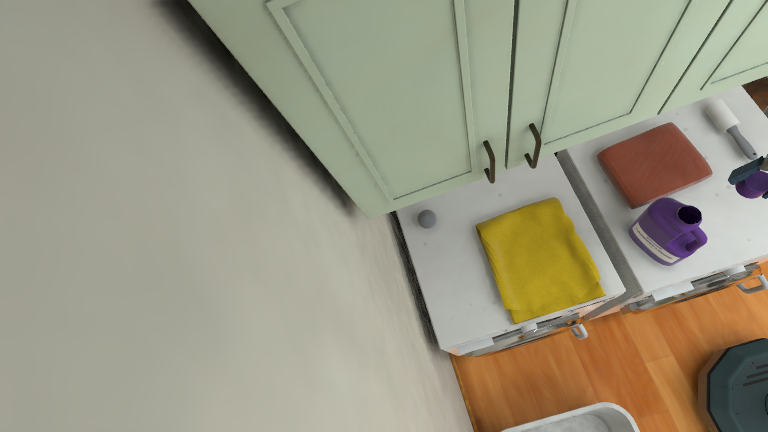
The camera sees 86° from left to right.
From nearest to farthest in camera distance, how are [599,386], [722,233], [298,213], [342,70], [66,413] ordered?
[66,413] → [342,70] → [298,213] → [722,233] → [599,386]

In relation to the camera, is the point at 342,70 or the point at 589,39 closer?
the point at 342,70

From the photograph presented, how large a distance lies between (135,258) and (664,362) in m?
2.265

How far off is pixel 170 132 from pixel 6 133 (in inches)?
5.42

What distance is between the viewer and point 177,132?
338 millimetres

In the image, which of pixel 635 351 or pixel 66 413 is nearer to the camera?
pixel 66 413

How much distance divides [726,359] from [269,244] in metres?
2.066

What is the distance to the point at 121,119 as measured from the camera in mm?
276

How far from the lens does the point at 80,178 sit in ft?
0.742

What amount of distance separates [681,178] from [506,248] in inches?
22.22

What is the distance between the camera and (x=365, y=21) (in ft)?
1.440

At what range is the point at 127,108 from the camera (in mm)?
287

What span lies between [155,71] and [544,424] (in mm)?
2007

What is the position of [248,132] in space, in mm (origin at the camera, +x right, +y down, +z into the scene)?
(-161, -99, 490)

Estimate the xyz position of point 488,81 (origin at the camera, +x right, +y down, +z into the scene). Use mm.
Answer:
(149, -192, 587)

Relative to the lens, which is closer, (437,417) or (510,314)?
(437,417)

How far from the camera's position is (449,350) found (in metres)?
1.501

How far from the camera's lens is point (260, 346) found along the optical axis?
0.347 meters

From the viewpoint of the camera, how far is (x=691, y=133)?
1.367 metres

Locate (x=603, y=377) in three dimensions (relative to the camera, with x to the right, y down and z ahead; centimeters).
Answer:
(102.2, 75.2, 191.8)

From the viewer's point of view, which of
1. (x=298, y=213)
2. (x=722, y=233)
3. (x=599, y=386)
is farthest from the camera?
(x=599, y=386)

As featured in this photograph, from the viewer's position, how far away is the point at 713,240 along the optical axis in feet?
4.082

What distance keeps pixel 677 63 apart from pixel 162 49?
756mm
